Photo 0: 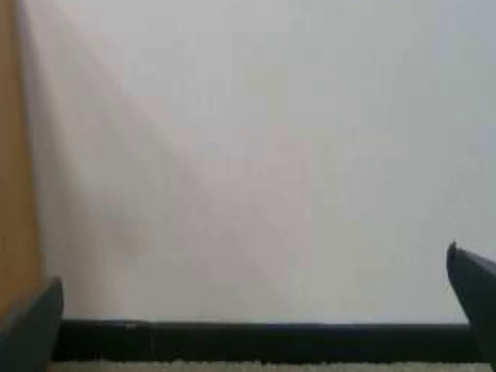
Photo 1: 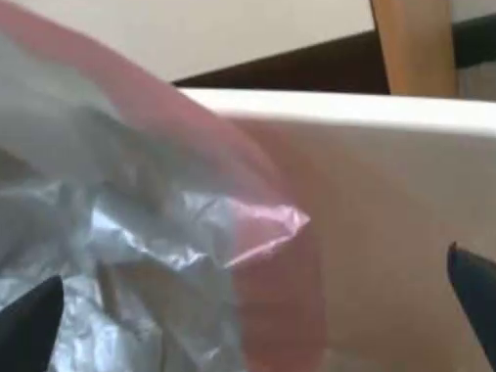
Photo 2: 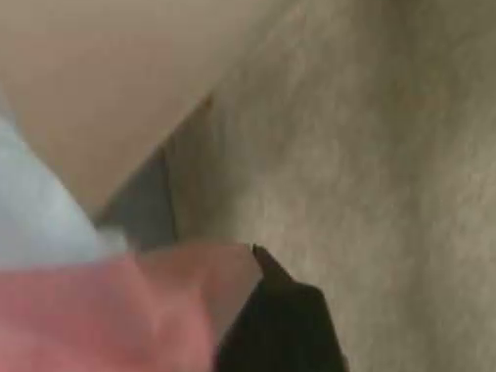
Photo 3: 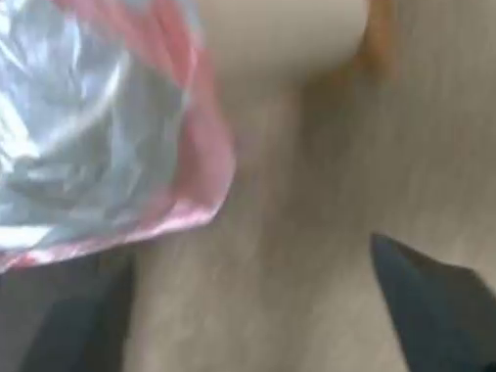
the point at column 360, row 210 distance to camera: 0.570 m.
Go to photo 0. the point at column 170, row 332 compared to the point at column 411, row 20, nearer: The point at column 411, row 20.
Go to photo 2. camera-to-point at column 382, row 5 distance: 0.520 m.
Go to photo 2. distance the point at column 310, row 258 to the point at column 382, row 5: 0.228 m.
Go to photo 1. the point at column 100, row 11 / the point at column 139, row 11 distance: 0.036 m.
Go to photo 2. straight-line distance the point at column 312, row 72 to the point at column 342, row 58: 0.044 m.
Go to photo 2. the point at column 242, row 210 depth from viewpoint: 0.686 m.
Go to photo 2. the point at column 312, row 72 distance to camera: 0.587 m.
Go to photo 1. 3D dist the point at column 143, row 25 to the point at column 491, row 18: 0.488 m.
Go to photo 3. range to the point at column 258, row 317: 0.600 m.
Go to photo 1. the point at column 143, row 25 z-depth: 0.384 m.
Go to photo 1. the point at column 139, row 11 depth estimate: 0.376 m.
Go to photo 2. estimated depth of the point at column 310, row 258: 0.588 m.
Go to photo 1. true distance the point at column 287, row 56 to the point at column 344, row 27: 0.046 m.
